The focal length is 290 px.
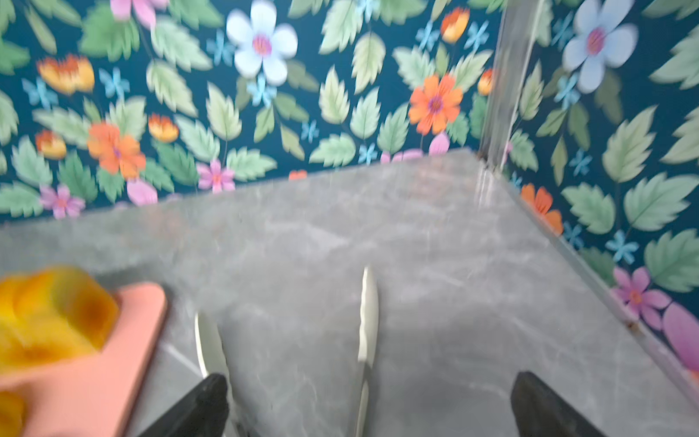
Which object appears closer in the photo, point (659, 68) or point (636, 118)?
point (659, 68)

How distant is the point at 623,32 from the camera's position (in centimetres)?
26.6

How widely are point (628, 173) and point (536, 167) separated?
0.456 ft

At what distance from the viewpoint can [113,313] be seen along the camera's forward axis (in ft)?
1.009

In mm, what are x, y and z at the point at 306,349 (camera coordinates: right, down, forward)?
(-37, 111, 264)

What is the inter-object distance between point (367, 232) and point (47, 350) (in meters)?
0.317

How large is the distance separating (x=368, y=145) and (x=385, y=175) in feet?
0.220

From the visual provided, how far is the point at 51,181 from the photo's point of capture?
482 mm

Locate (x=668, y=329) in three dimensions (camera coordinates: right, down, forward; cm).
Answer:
(30.9, 10.2, 25.8)

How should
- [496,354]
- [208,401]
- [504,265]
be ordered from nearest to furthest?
[208,401], [496,354], [504,265]

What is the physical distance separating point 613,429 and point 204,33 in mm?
552

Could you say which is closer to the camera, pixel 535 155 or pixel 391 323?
pixel 391 323

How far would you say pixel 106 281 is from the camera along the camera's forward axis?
0.362 m

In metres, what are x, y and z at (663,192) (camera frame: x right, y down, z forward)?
(0.291, -0.023, 0.249)

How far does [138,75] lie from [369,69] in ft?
1.024

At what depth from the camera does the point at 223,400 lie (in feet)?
0.313

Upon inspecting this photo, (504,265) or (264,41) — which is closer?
(504,265)

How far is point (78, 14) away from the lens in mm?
370

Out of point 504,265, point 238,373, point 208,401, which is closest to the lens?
point 208,401

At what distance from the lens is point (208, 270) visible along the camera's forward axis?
0.355 m

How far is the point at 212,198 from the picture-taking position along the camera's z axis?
1.537ft

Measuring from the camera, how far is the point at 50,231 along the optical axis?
18.01 inches

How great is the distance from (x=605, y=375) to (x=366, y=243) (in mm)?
242
